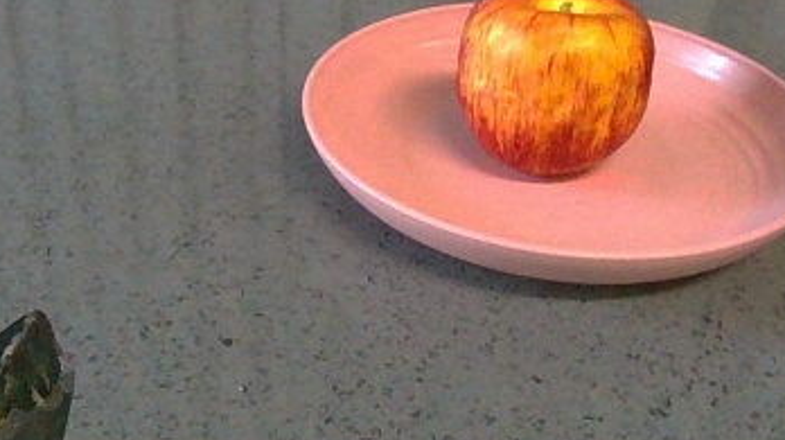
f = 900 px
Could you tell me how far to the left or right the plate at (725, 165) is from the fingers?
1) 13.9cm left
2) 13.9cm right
2
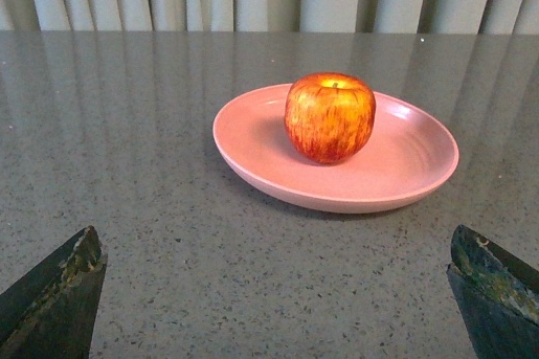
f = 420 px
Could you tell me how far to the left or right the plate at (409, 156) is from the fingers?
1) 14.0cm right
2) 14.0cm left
1
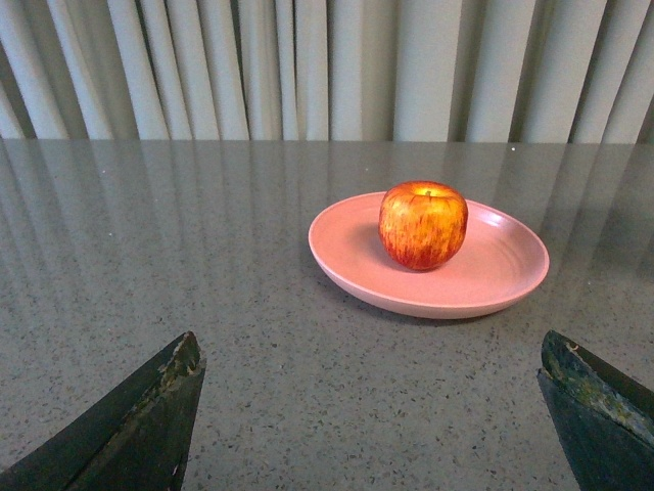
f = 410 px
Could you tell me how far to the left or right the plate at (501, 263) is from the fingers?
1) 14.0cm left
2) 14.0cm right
2
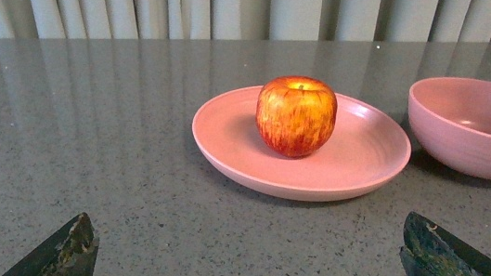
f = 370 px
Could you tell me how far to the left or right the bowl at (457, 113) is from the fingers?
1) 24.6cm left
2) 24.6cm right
2
